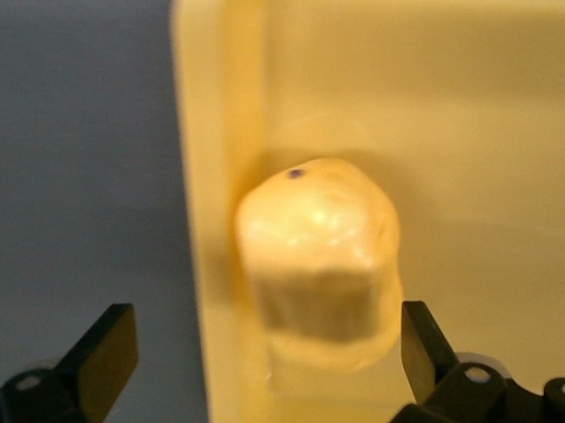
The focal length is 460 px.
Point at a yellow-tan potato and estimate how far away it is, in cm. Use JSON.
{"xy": [318, 256], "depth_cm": 15.5}
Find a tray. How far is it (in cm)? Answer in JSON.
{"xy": [508, 85], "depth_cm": 16.7}
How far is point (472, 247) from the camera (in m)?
0.20
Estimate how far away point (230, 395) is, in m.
0.22
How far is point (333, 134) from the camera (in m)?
0.18
